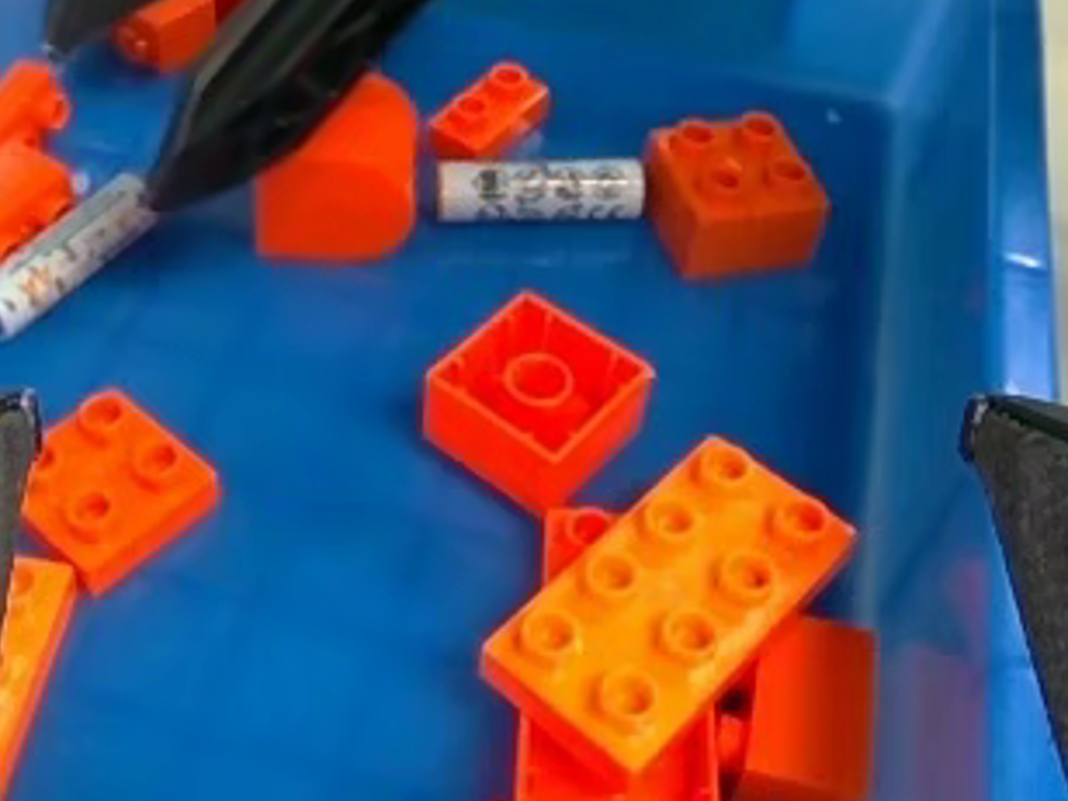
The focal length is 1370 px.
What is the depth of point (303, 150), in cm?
27.6
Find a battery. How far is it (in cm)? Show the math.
Location: (476, 192)
Edges: (438, 190), (643, 190)
Size in pixels = 643 - 438 = 205 px
Physical size ~ 4.5 cm
Distance from the camera = focal length * physical size / size in pixels = 1370 * 4.5 / 205 = 30.1 cm
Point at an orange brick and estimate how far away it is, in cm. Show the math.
Location: (639, 636)
Edges: (605, 539), (737, 672)
Size in pixels = sqrt((737 - 605)**2 + (672 - 539)**2) = 187 px
Physical size ~ 2.8 cm
Distance from the camera = focal length * physical size / size in pixels = 1370 * 2.8 / 187 = 20.5 cm
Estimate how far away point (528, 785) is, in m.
0.20
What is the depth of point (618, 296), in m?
0.29
